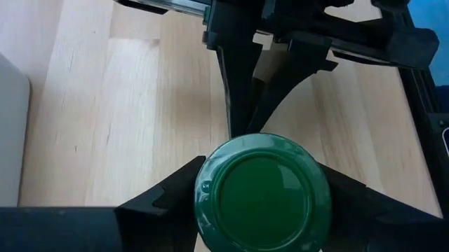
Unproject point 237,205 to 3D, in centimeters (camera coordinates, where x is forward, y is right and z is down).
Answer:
(7.0, 0.3, 2.4)

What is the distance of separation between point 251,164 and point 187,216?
0.028 metres

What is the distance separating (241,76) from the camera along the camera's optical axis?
0.409 feet

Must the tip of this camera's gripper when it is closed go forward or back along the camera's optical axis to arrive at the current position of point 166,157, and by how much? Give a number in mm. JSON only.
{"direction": "forward", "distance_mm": 72}

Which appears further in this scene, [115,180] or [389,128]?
[389,128]

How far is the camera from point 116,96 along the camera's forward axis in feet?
0.632

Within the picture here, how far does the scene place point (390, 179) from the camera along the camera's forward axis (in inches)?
7.50

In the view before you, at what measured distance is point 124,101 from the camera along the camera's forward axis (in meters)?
0.192

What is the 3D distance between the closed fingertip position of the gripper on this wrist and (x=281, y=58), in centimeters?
6.2

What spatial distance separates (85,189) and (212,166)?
0.143 meters

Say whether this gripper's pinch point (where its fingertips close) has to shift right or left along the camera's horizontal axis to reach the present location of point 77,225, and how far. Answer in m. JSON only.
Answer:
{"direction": "left", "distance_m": 0.033}

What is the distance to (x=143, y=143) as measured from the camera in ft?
0.600

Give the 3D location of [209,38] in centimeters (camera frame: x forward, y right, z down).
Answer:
(10.9, -0.8, -4.3)

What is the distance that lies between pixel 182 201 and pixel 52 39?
8.77 inches

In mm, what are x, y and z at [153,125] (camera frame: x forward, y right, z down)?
(188, -60, -3)

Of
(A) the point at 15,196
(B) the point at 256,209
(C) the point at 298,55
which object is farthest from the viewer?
(A) the point at 15,196

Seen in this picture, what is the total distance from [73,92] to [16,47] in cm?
7.0

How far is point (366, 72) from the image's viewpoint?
0.222 meters

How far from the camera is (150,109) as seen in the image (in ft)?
0.630

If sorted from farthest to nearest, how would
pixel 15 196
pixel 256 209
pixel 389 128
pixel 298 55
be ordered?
pixel 389 128, pixel 15 196, pixel 298 55, pixel 256 209

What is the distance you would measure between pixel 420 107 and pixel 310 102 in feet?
0.348

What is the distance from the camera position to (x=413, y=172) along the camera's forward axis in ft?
0.636

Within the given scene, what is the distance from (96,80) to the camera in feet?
0.642

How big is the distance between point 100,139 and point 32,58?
99mm

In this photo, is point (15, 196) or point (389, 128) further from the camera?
point (389, 128)

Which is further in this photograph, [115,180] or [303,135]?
[303,135]

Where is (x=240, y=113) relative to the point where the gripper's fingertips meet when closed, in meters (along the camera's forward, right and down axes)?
(0.027, -0.002, -0.028)
